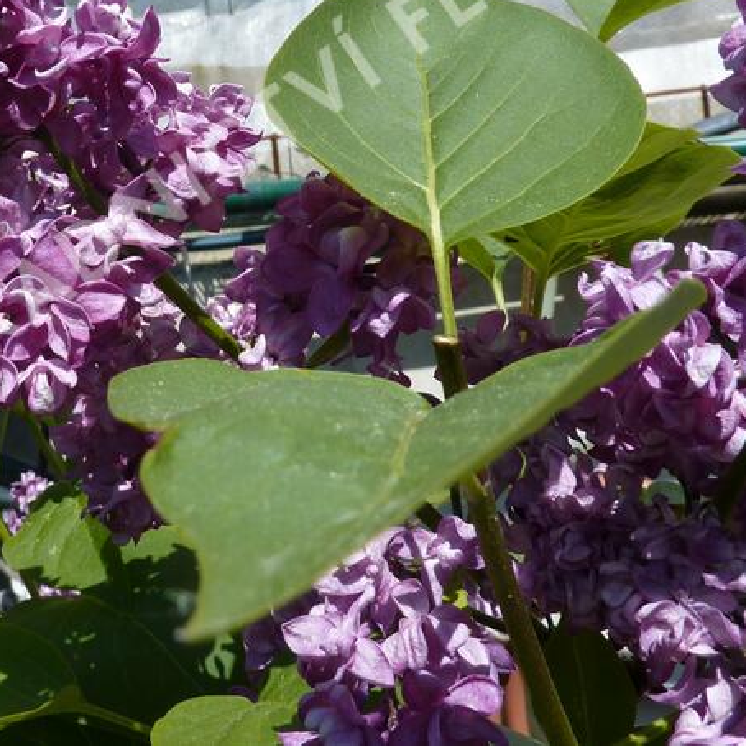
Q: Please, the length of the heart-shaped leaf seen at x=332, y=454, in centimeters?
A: 8.6 centimeters.
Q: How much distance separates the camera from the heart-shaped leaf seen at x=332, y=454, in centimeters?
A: About 29.5 centimeters.
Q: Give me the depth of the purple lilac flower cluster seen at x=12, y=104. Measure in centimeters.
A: I'd say 47.0 centimeters.
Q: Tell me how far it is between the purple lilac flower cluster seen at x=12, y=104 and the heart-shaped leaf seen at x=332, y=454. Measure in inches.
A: Approximately 7.7 inches.
